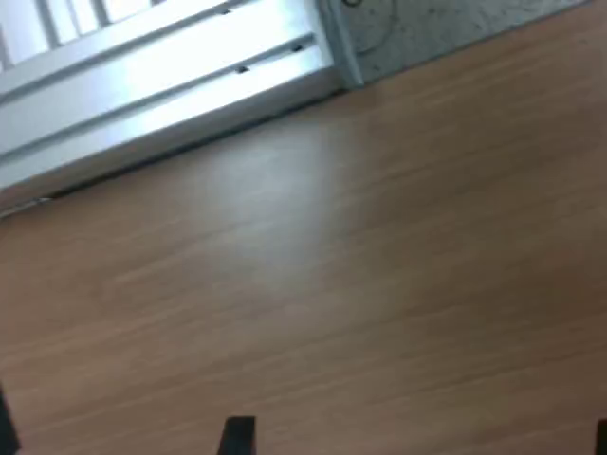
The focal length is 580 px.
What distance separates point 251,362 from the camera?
360 mm

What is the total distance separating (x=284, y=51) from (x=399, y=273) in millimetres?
142

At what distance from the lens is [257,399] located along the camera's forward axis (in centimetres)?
36.1

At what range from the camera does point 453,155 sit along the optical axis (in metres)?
0.33

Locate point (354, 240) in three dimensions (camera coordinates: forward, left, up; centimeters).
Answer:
(34.4, -3.1, -0.6)

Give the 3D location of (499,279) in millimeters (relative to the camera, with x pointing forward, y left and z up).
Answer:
(330, -112, -28)

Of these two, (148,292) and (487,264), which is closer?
(487,264)

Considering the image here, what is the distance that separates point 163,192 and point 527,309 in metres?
0.23

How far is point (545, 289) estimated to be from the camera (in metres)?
0.33

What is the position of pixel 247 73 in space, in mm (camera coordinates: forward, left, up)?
(285, 27, 77)

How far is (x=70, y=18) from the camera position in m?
0.30

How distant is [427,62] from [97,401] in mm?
295

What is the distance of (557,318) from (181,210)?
0.23 meters

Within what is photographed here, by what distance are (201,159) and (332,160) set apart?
8.1 cm

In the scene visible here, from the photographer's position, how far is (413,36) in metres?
0.99

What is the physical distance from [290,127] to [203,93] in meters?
0.07

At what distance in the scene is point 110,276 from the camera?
14.66 inches

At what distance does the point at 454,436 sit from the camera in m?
0.34

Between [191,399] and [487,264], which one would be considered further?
[191,399]

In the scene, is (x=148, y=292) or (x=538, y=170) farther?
(x=148, y=292)

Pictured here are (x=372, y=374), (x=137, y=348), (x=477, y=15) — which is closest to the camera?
(x=372, y=374)

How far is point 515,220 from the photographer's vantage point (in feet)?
1.07

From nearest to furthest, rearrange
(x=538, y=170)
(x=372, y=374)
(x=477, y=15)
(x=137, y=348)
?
(x=538, y=170) < (x=372, y=374) < (x=137, y=348) < (x=477, y=15)
